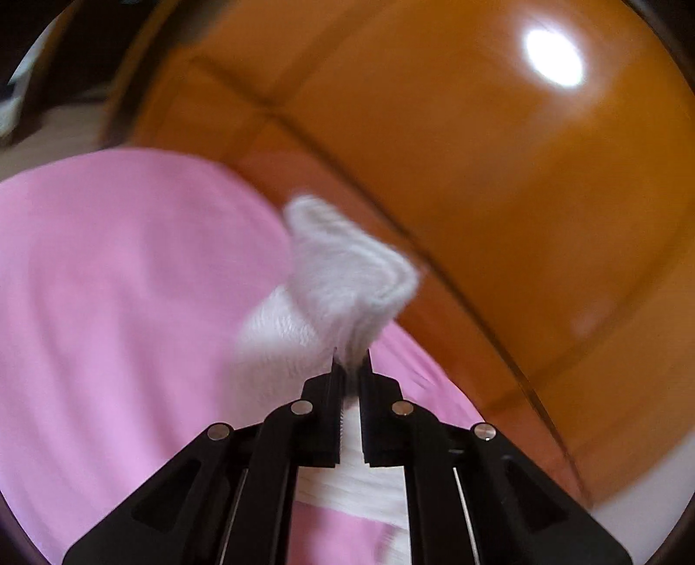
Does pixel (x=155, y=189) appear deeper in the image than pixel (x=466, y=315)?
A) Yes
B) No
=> B)
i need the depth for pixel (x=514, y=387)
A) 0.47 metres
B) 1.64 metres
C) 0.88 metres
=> A)
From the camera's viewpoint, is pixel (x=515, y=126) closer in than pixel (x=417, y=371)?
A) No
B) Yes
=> B)
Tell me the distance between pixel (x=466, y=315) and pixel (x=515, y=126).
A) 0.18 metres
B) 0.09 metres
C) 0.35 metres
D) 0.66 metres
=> C)
